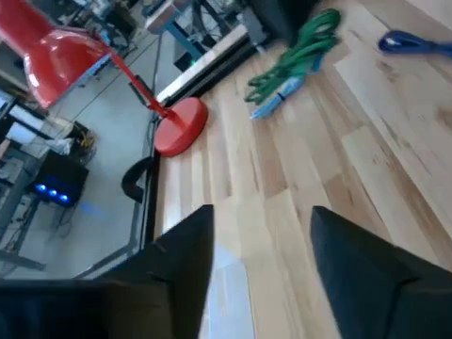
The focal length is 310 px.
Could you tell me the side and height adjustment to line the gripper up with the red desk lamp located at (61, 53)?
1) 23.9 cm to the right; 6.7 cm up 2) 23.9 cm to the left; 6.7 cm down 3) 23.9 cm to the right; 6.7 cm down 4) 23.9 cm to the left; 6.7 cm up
4
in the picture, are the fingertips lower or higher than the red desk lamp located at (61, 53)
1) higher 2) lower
2
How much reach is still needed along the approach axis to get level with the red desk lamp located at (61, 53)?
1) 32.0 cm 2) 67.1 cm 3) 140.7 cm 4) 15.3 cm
1
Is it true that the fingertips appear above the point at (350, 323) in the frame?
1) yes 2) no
1
